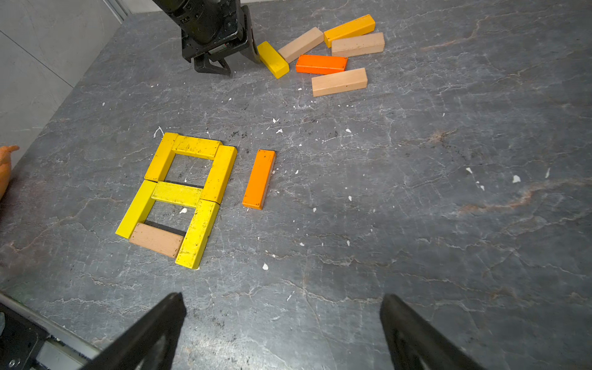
how far in front of the tool tip is the yellow block at (190, 255), along the approach About 151 mm.
camera to the orange block at (253, 199) distance pls About 297 mm.
How far to the side of the end effector does the yellow block at (190, 255) lie? 132 mm left.
